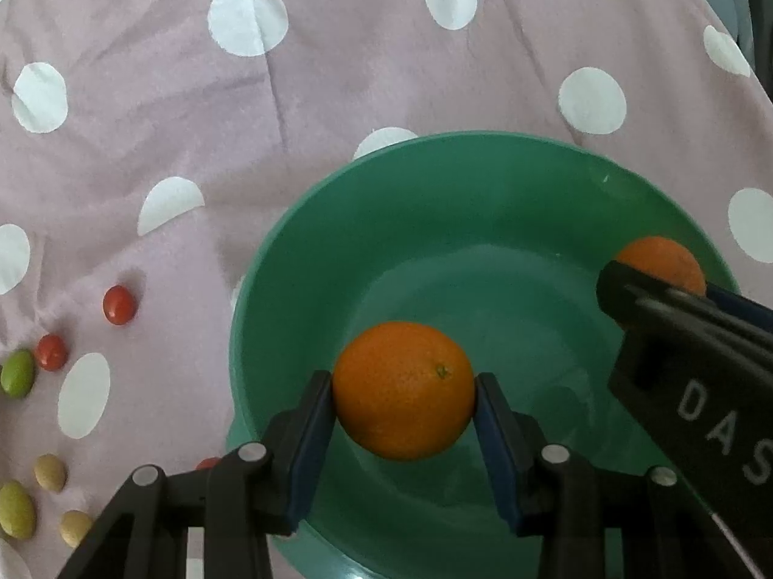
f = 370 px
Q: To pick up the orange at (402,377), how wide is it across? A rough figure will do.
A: 4 cm
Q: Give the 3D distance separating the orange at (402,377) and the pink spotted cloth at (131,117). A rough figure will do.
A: 31 cm
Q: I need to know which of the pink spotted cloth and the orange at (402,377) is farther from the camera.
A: the pink spotted cloth
